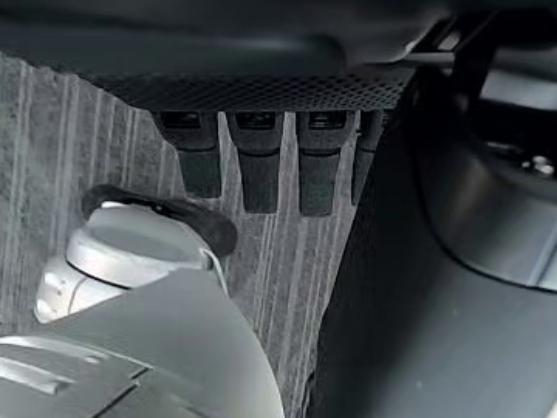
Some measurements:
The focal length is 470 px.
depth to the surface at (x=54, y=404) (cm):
8.6
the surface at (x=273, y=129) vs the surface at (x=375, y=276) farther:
surface at (x=273, y=129)
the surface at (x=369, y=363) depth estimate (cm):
6.5
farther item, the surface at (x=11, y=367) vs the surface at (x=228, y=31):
surface at (x=11, y=367)
